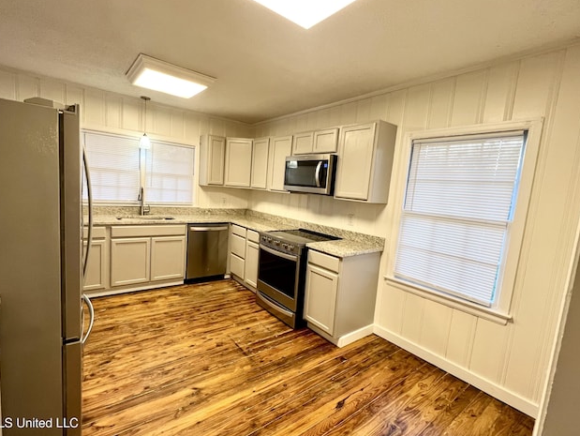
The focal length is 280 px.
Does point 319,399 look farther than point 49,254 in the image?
Yes

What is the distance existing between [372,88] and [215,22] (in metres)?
1.70

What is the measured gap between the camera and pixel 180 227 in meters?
3.87

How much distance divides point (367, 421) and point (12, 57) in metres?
4.36

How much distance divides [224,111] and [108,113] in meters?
1.51

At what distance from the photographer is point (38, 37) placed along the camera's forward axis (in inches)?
87.6

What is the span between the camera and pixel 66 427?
148 centimetres

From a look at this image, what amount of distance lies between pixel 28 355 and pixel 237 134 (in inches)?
163

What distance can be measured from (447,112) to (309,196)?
6.16 ft

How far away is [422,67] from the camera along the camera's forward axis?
2388 mm

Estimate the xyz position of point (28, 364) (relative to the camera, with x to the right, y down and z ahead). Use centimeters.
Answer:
(-126, 70, 134)

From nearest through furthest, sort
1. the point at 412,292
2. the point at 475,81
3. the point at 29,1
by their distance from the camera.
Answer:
1. the point at 29,1
2. the point at 475,81
3. the point at 412,292

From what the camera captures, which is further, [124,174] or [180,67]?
[124,174]

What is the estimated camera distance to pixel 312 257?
2.93 meters

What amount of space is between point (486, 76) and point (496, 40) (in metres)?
0.39

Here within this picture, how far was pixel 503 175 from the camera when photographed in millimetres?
2159

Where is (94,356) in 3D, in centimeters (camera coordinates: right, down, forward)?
(-161, 114, 231)

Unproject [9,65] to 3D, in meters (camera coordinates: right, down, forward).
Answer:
(-2.90, -1.58, 2.90)

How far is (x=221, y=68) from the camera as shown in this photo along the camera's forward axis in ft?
8.70

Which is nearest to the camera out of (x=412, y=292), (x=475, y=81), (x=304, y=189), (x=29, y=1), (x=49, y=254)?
(x=49, y=254)

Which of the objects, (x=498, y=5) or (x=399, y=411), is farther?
(x=399, y=411)

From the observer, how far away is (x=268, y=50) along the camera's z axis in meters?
2.24

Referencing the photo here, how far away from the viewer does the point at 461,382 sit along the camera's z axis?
2.36 m
